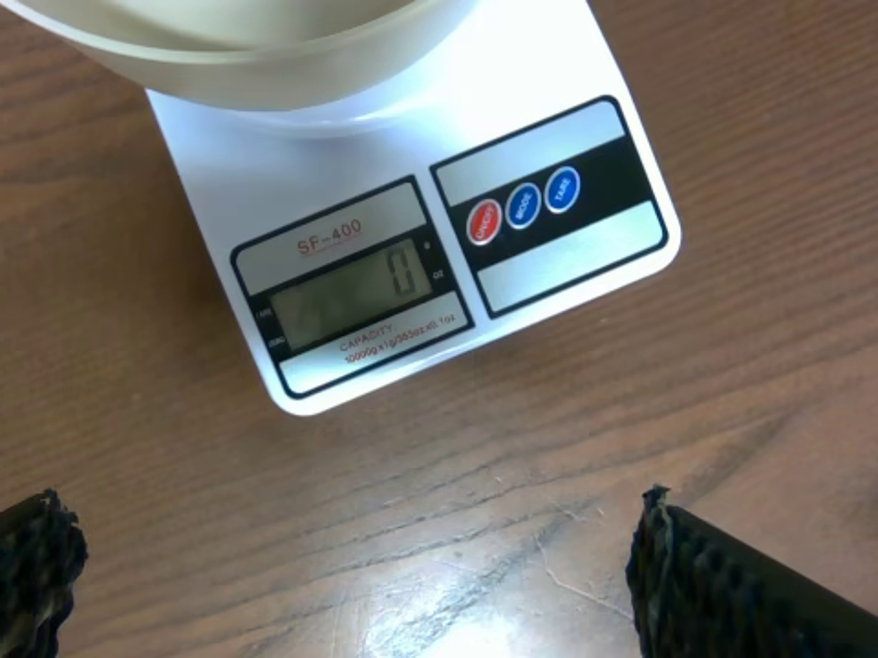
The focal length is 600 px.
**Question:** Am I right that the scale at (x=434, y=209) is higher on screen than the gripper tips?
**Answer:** Yes.

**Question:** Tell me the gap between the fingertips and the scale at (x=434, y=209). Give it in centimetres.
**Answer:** Estimated at 12.9 centimetres.

